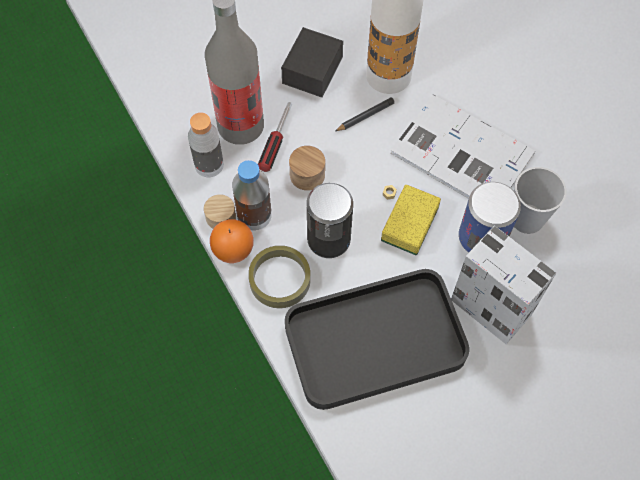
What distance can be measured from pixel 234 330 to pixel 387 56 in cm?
93.3

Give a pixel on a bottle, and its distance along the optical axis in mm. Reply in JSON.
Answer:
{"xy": [234, 78], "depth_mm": 1299}

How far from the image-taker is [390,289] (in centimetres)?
134.7

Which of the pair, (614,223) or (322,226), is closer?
(322,226)

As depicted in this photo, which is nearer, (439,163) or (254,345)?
(439,163)

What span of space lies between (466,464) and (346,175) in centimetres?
47.8

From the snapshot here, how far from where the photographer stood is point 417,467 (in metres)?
1.237

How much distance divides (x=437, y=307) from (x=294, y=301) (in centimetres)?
20.9

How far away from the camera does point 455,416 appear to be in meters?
1.268

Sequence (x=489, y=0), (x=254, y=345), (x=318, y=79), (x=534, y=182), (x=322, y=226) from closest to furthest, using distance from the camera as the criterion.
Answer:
(x=322, y=226) → (x=534, y=182) → (x=318, y=79) → (x=489, y=0) → (x=254, y=345)

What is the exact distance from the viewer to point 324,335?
4.316 feet

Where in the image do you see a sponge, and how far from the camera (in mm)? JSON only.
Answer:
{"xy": [410, 219], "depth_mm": 1367}

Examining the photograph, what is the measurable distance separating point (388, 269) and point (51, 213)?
1.199 meters

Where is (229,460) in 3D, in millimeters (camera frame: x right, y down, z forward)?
(-199, 486, 2010)

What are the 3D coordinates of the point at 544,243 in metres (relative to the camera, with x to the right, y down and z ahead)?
(0.341, 0.005, 1.384)

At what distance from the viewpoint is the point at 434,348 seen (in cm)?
130.7

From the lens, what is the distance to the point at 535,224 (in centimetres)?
135.2

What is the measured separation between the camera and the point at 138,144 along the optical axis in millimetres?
2364

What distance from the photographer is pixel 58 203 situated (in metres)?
2.288
